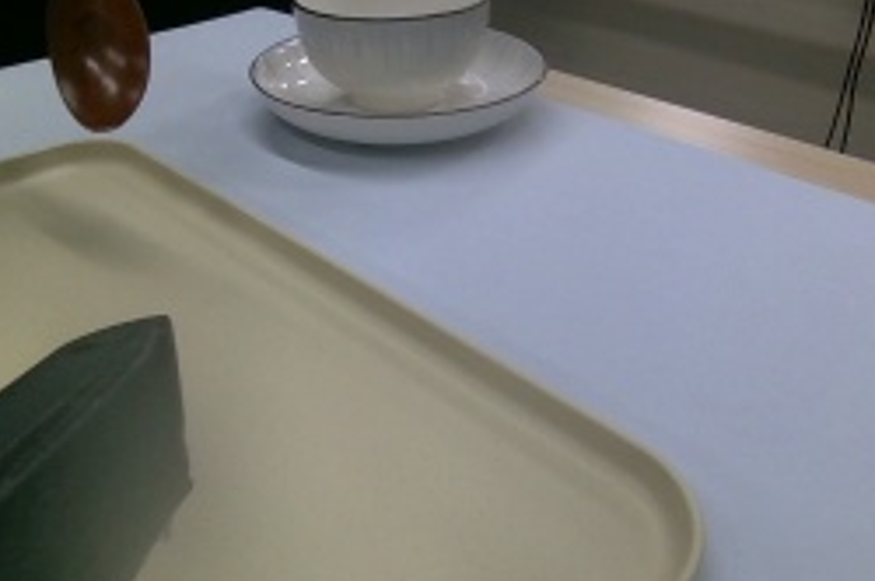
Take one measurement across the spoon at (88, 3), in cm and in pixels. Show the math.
Actual span ≈ 3.4 cm
Edge pixels: (50, 3), (138, 3)
Apparent span = 138 - 50 = 88 px
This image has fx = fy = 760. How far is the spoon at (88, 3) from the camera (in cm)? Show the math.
Distance = focal length × actual span / apparent span = 760 × 3.4 / 88 = 29.4 cm
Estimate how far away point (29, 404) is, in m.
0.068
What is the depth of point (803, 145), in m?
0.489
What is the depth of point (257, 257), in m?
0.328
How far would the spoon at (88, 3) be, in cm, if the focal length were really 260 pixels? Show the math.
Distance = focal length × actual span / apparent span = 260 × 3.4 / 88 = 10.0 cm
